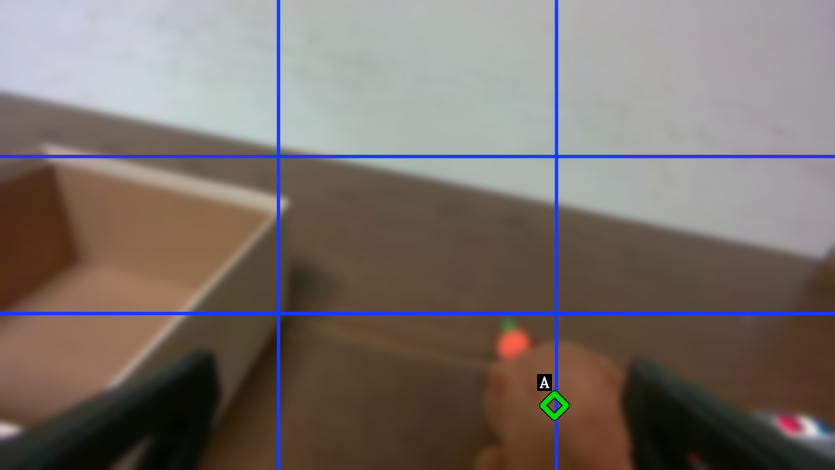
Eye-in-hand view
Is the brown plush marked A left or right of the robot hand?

Easy: right.

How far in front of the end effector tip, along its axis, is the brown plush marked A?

0.091 m more.

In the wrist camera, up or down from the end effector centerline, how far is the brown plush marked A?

Target offset 0.101 m down.

